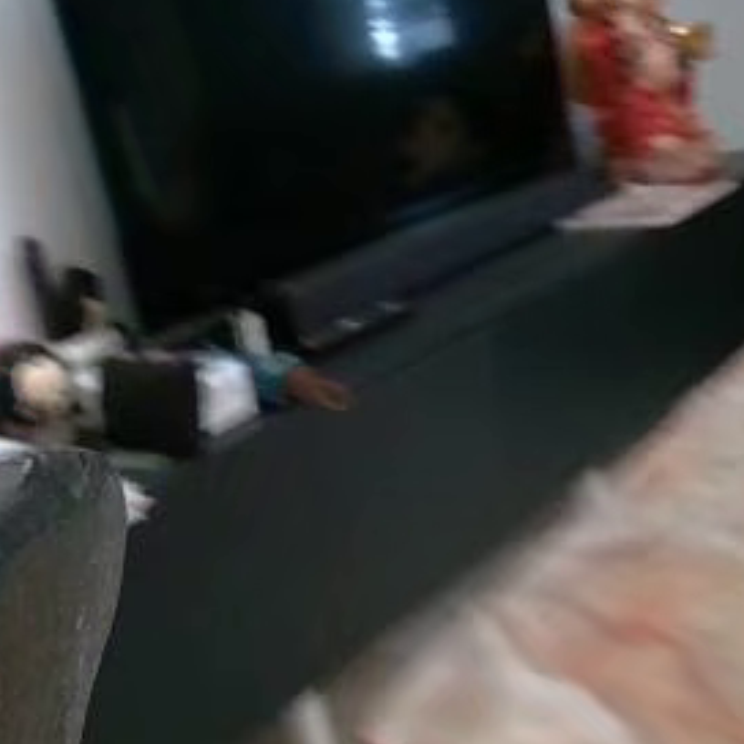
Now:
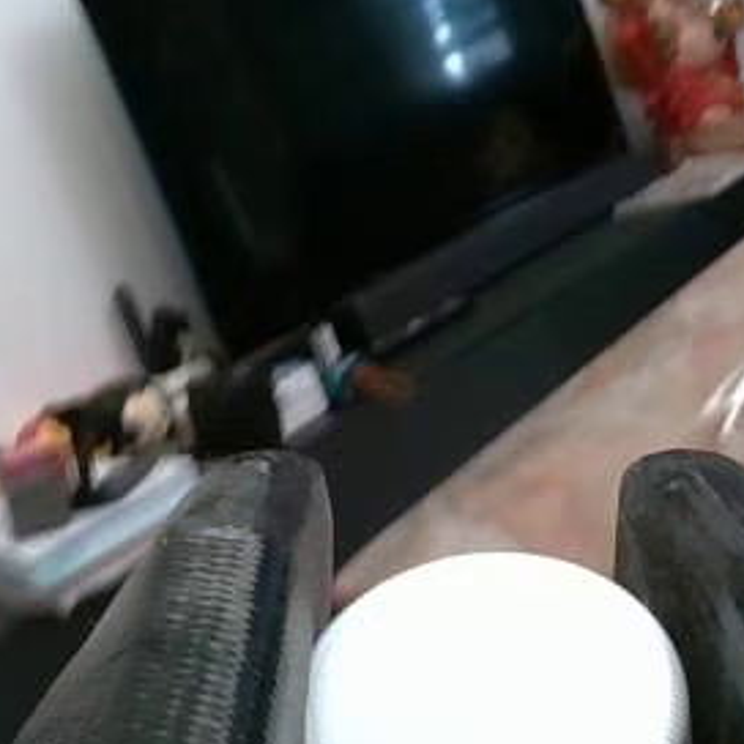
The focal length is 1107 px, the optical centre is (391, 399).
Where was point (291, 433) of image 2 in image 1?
[214, 435]
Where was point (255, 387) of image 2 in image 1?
[175, 375]
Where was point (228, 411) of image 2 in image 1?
[143, 400]
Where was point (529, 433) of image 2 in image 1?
[593, 540]
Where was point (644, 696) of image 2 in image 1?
out of view
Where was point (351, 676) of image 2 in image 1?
out of view
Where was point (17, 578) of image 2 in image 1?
out of view
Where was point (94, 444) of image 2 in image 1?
out of view
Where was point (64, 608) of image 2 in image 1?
out of view
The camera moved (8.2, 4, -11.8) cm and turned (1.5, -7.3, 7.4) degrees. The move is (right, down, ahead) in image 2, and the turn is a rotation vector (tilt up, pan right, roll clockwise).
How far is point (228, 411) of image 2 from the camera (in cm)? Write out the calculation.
Same point in image 1: (143, 400)
Lens distortion: small
With the camera's turn undone = (143, 400) rotated by (-1.5, 7.3, -7.4) degrees = (291, 451)
Shift in x = 291 - 228 = 63 px
Pixels from centre = 291 - 391 = -100 px
Depth = (focal length * move right - pixels from centre * move ahead) / shift = (1107 * 8.2 - (-100) * (-11.8)) / 63 = (9077.4 - 1180) / 63 = 7897.4 / 63 = 125.4 cm
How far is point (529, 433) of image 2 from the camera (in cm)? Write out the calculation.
Same point in image 1: (593, 540)
Lens distortion: small
With the camera's turn undone = (593, 540) rotated by (-1.5, 7.3, -7.4) degrees = (763, 537)
Shift in x = 763 - 529 = 234 px
Pixels from centre = 763 - 391 = 372 px
Depth = (focal length * move right - pixels from centre * move ahead) / shift = (1107 * 8.2 - 372 * (-11.8)) / 234 = (9077.4 - (-4389.6)) / 234 = 13467 / 234 = 57.6 cm
